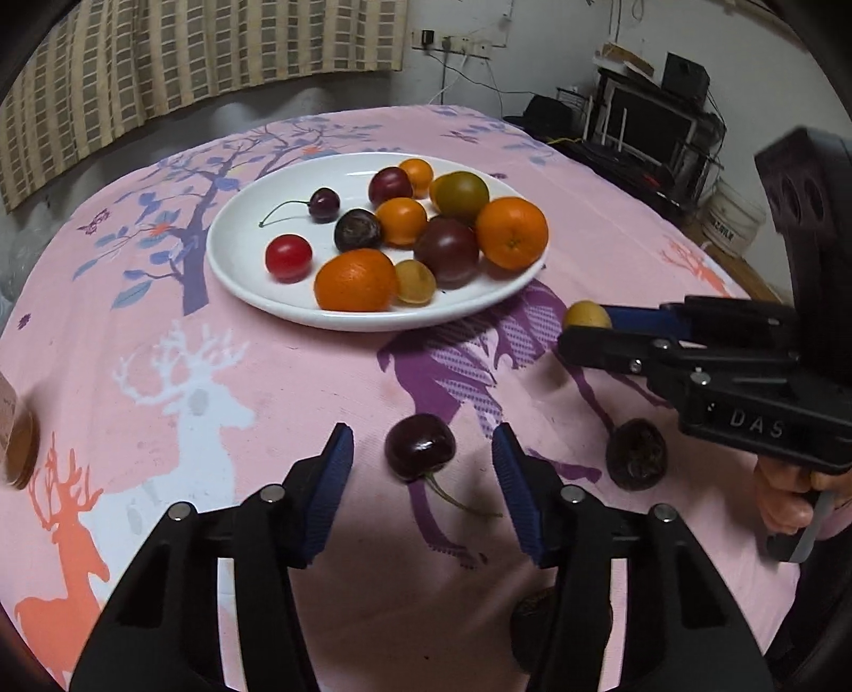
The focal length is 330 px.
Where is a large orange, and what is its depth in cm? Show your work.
Pixel: (356, 282)
Opposite edges: (314, 280), (396, 280)
Span in pixels = 396 − 314 = 82 px
Physical span ≈ 4.1 cm
Depth = focal length × physical span ÷ span in pixels = 330 × 4.1 ÷ 82 = 16.5 cm
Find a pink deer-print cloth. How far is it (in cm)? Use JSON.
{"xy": [164, 393], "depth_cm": 14.6}
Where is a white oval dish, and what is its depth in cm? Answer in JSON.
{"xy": [238, 244], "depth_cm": 21.0}
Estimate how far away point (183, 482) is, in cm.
11.8
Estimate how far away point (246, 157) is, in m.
0.363
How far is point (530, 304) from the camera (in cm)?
21.2
